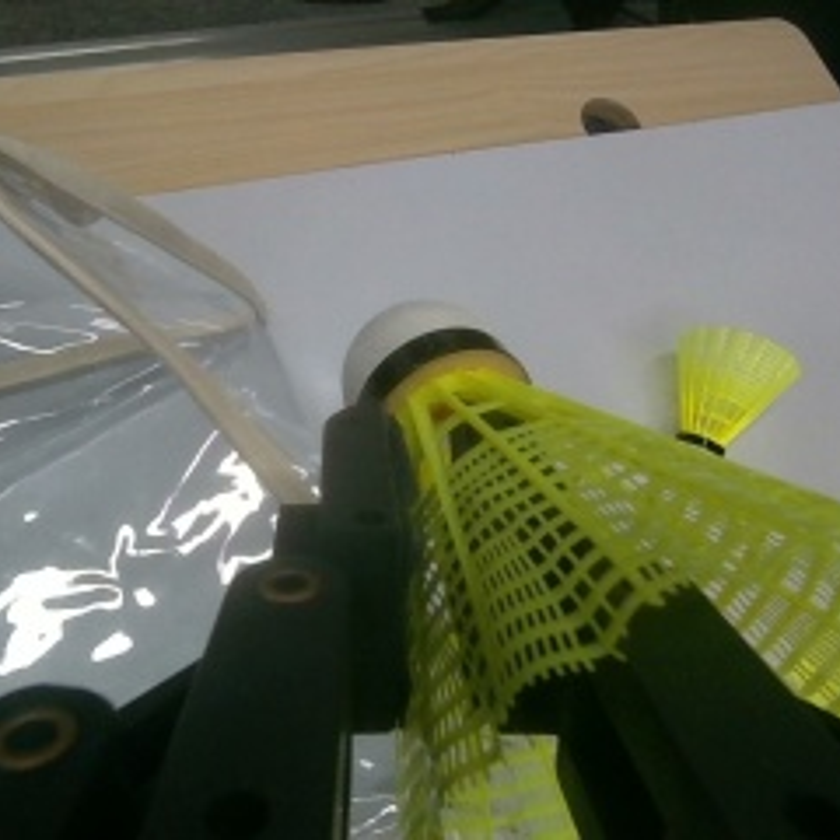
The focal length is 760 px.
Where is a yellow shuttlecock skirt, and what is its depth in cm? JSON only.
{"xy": [554, 568], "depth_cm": 7.6}
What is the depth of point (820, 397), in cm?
46.7
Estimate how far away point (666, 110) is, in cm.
55.7
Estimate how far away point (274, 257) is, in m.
0.395
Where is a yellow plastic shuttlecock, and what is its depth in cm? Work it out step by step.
Location: (736, 365)
Endpoints: (681, 416), (760, 337)
Apparent size = √((760 − 681)² + (416 − 337)²) = 112 px
Physical size ≈ 5.6 cm
Depth = focal length × physical size / apparent size = 760 × 5.6 / 112 = 38.0 cm
